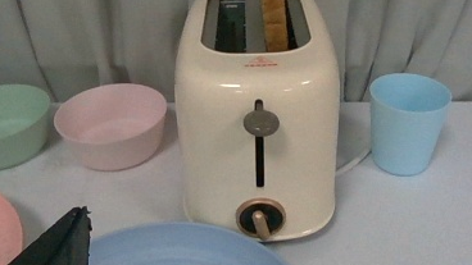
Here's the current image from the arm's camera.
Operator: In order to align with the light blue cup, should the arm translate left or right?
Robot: I'm going with right.
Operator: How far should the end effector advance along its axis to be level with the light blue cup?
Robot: 31.9 cm ahead.
